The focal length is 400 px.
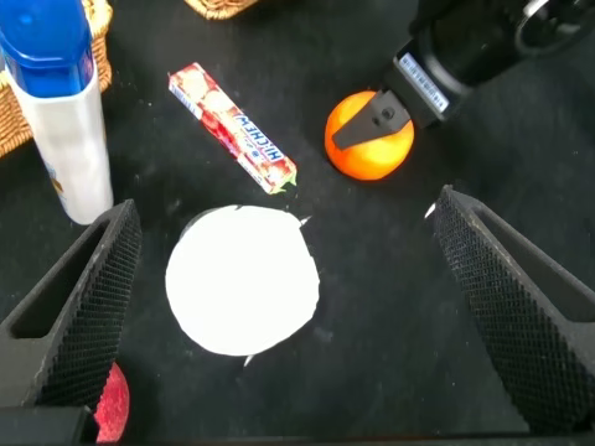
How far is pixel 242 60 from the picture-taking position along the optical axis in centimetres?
36.9

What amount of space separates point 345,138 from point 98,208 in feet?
0.599

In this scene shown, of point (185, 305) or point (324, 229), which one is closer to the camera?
point (185, 305)

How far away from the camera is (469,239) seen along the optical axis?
108 millimetres

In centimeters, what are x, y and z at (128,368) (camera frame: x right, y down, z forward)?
(-11.0, 9.4, 24.9)

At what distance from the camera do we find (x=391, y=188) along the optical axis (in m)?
0.379

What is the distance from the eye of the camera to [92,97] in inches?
6.28

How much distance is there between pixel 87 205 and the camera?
0.242 meters

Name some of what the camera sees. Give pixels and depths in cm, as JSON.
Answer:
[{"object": "white dish", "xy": [242, 279], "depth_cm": 26.8}]

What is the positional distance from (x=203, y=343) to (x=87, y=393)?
0.190 meters

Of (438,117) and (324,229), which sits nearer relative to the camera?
(438,117)

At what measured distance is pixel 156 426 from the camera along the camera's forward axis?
0.244 meters

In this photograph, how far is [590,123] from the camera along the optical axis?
20.66 inches

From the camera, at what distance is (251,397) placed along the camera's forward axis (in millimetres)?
271

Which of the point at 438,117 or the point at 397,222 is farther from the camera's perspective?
the point at 397,222

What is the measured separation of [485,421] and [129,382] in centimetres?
27.4

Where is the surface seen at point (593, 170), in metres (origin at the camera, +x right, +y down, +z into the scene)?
(0.337, -0.061, 0.494)

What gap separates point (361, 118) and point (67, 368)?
24.3 cm
